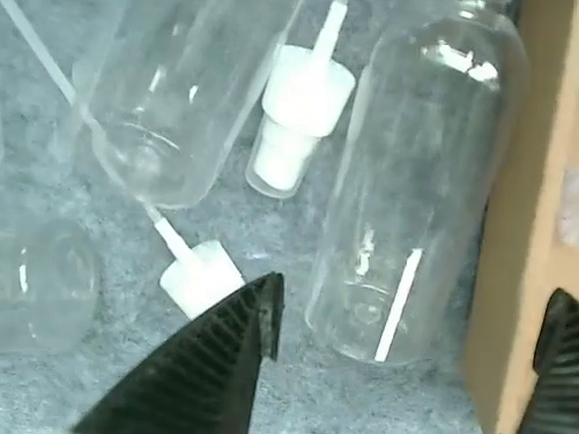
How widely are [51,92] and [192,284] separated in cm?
7.3

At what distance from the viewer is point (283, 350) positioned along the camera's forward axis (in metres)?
0.20

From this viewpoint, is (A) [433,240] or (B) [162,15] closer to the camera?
(B) [162,15]

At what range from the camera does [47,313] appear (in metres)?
0.20

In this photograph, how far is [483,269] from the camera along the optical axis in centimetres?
16.8

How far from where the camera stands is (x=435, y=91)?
154 millimetres

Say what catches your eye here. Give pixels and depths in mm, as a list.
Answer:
- bottle (420, 180): 166 mm
- box wall (550, 147): 121 mm

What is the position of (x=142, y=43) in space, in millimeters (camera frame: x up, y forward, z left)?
(52, 156, 43)

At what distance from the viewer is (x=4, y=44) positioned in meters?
0.16

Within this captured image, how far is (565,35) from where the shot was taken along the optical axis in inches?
4.44

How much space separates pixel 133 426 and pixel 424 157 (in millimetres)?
115

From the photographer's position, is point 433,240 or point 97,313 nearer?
point 433,240

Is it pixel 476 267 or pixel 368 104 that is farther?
pixel 476 267

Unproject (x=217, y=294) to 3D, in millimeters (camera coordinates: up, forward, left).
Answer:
(-25, 171, 23)

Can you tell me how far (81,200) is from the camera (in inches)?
7.06

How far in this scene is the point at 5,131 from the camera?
171 millimetres

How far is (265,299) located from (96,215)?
91 mm

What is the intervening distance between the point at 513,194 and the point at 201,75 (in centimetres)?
9.9
